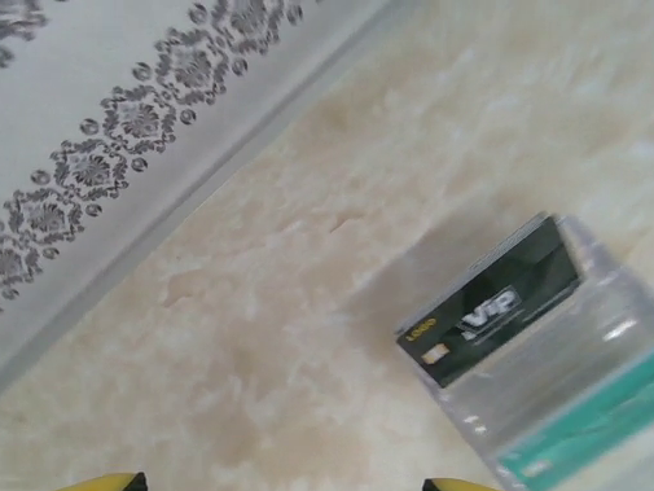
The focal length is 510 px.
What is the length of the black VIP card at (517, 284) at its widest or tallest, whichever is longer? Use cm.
8.7 cm
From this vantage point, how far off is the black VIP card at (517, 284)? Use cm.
24.2 cm
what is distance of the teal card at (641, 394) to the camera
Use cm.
22.6 cm
